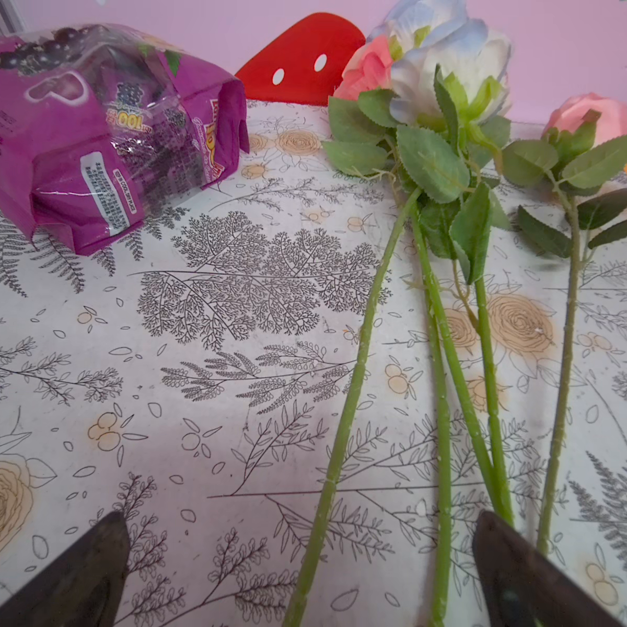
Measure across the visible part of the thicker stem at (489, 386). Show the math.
Real span ≈ 10.8 cm
Edges: (477, 280), (503, 497)
Span in pixels = √((503 − 477)² + (497 − 280)²) = 219 px
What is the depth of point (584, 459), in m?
0.163
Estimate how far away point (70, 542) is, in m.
0.137
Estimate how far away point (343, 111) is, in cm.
29.8
